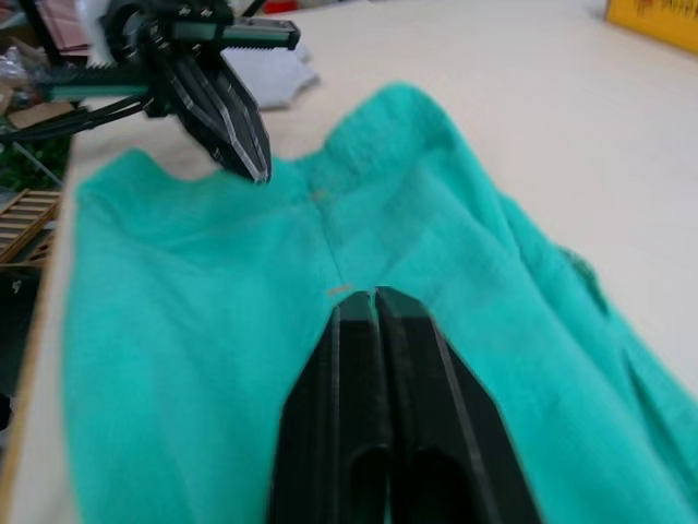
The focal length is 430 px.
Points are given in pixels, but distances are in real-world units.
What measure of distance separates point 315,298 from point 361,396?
122mm

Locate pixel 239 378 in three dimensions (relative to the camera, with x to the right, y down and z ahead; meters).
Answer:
(-0.043, 0.047, 0.166)

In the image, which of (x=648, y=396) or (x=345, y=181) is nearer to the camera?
(x=648, y=396)

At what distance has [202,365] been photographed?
0.562 ft

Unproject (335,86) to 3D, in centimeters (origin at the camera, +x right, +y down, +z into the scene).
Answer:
(-1.2, -15.6, 38.7)

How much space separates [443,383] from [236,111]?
0.150 metres

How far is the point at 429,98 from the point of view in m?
0.241

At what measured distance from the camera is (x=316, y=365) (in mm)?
66

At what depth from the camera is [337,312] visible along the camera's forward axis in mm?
80

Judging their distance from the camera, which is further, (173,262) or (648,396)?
(173,262)

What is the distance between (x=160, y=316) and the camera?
18.3 cm

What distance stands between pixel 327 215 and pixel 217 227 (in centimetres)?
5.7

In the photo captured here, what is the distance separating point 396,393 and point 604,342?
5.25 inches

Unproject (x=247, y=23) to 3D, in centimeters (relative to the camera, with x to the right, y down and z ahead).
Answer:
(-4.8, -11.1, 19.9)

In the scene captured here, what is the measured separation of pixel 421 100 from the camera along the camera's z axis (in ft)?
0.793

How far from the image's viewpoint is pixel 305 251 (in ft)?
0.676

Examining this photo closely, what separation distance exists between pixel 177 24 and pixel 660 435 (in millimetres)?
234

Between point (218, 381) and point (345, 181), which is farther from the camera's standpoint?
point (345, 181)

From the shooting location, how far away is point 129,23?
17.7 centimetres

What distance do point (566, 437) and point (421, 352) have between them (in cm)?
8.8

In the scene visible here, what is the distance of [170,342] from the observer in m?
0.176
